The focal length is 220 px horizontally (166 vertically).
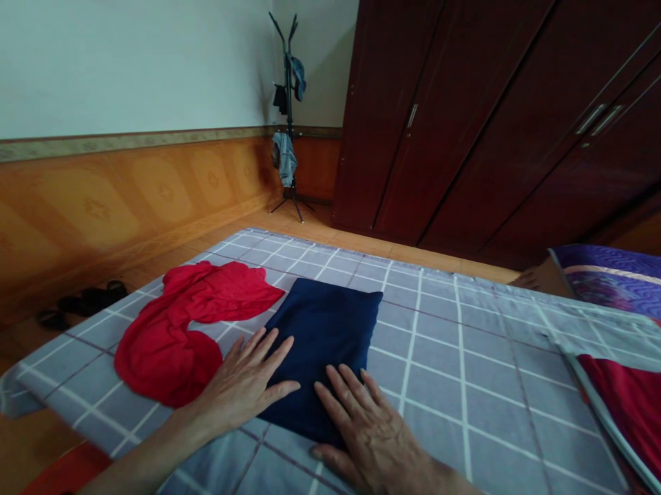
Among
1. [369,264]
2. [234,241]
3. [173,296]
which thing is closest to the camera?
[173,296]

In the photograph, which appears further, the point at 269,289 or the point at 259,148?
the point at 259,148

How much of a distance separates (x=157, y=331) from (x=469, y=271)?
64.59 inches

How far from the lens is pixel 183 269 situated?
1.411 feet

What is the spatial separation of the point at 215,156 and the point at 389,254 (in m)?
1.611

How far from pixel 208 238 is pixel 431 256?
1.793 meters

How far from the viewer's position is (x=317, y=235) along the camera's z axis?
1.879 meters

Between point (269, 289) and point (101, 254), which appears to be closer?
point (269, 289)

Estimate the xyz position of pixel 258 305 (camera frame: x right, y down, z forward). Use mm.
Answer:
(-145, 153, 420)

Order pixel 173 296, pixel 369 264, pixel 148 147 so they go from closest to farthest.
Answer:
pixel 173 296 < pixel 369 264 < pixel 148 147

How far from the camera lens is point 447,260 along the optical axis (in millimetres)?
1632

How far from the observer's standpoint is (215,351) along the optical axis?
0.331 meters

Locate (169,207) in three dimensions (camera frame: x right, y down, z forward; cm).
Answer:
(-112.4, -36.8, 140.0)

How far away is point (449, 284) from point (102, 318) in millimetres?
713

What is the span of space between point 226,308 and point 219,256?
215 mm

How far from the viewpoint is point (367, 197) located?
1.609 metres

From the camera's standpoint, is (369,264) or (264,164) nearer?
(369,264)

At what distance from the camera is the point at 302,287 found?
0.459 m

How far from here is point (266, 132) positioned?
6.016 feet

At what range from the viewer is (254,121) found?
165.8 centimetres

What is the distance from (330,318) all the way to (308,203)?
209.8cm

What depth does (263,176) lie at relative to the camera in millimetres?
1968

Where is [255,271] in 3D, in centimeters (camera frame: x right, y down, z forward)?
(-16.7, 7.2, 46.1)
